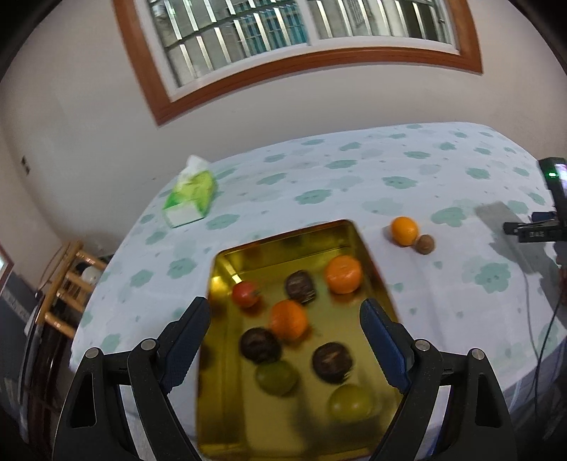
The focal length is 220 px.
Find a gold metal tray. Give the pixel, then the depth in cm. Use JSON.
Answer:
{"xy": [227, 408], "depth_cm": 16.6}

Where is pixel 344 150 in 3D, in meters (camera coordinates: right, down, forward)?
(0.147, -0.222, 0.495)

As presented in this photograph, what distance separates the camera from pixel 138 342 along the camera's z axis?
24.7cm

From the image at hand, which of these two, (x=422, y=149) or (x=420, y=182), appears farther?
(x=422, y=149)

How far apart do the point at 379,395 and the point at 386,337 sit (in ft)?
0.401

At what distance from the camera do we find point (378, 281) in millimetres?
190

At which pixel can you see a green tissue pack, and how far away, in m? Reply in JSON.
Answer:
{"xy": [191, 197], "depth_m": 0.416}

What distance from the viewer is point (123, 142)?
2.672 feet

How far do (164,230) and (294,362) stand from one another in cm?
41.6

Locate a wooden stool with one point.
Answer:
[67,280]

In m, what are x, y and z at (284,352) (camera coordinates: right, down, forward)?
(-0.001, 0.114, 0.202)

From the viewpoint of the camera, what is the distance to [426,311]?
186 mm

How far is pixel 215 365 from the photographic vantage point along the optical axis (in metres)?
0.186

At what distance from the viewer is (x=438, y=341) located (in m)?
0.158

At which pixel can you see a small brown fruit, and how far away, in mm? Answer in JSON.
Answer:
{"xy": [424, 244], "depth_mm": 224}

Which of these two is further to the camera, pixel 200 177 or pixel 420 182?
pixel 200 177

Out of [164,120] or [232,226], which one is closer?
[232,226]

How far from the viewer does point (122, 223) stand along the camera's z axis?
1.212 m

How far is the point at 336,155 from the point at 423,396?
508 mm

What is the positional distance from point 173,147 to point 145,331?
88.3 centimetres

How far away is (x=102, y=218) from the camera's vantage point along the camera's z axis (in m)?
1.199
